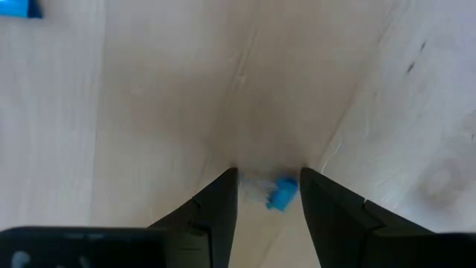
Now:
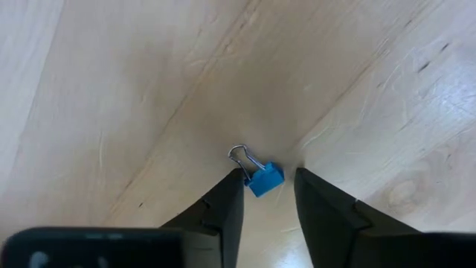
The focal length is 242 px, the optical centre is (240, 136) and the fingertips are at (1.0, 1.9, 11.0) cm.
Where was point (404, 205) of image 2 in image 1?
[447, 193]
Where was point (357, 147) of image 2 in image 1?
[376, 152]
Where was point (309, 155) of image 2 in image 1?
[334, 170]
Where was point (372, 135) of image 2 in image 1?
[387, 139]
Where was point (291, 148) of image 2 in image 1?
[315, 166]
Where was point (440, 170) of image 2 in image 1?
[470, 151]
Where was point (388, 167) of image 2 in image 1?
[414, 162]
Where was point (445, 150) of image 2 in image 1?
[466, 132]
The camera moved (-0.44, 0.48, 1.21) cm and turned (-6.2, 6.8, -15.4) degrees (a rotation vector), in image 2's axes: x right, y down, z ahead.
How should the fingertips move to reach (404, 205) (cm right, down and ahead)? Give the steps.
In image 1: (447, 193)
Lens distortion: small
With the camera's turn undone = (447, 193) rotated by (6.2, -6.8, 15.4) degrees = (381, 206)
Shift in x = 381 − 404 = -23 px
Pixels from centre = 381 − 240 = 141 px
Depth = (focal length × move right − pixels from centre × move ahead) ÷ shift = (242 × (-0.44) − 141 × 1.21) ÷ (-23) = (-106.48 − 170.61) ÷ (-23) = -277.09 ÷ (-23) = 12.0 cm
Right of the camera ≈ 8.3 cm
Down from the camera ≈ 3.5 cm
From the fingertips = (right, down, depth) − fingertips = (8.3, 3.5, 12.0) − (1.0, 1.9, 11.0) = (7.3, 1.6, 1.0) cm
Between the fingers? no
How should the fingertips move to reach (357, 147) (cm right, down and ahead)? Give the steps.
In image 1: (376, 152)
Lens distortion: small
With the camera's turn undone = (376, 152) rotated by (6.2, -6.8, 15.4) degrees = (335, 156)
Shift in x = 335 − 357 = -22 px
Pixels from centre = 335 − 240 = 95 px
Depth = (focal length × move right − pixels from centre × move ahead) ÷ shift = (242 × (-0.44) − 95 × 1.21) ÷ (-22) = (-106.48 − 114.95) ÷ (-22) = -221.43 ÷ (-22) = 10.1 cm
Right of the camera = (x − centre x) × depth ÷ focal length = (357 − 240) × 10.1 ÷ 242 = 4.9 cm
Down from the camera = (y − centre y) × depth ÷ focal length = (147 − 136) × 10.1 ÷ 242 = 0.5 cm
From the fingertips = (right, down, depth) − fingertips = (4.9, 0.5, 10.1) − (1.0, 1.9, 11.0) = (3.9, -1.4, -0.9) cm
Between the fingers? maybe
